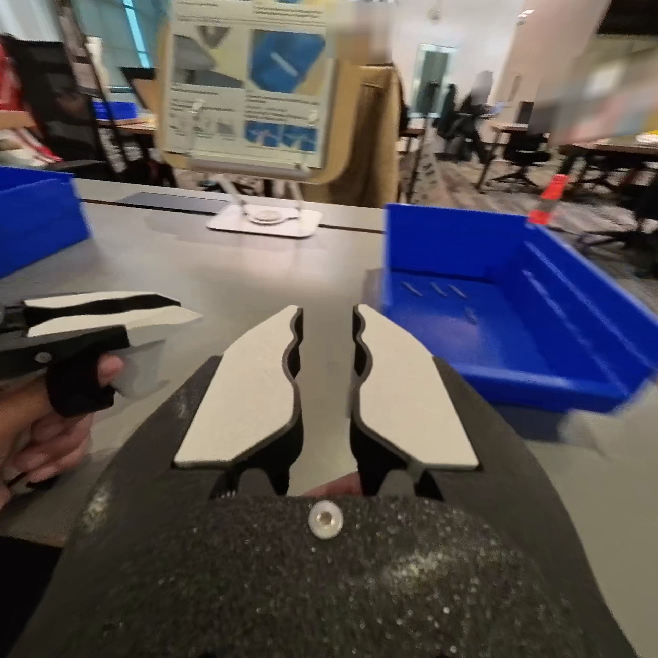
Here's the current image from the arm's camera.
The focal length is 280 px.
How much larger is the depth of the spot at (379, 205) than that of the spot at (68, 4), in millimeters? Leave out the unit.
749
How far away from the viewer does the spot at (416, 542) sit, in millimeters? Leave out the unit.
47
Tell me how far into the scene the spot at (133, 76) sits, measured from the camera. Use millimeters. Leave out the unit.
2171
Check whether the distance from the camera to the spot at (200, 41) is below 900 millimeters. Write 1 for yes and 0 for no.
1
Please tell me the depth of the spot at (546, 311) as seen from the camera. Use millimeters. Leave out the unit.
329
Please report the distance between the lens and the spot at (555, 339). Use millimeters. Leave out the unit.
307
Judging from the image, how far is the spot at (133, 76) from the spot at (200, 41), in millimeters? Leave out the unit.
2649
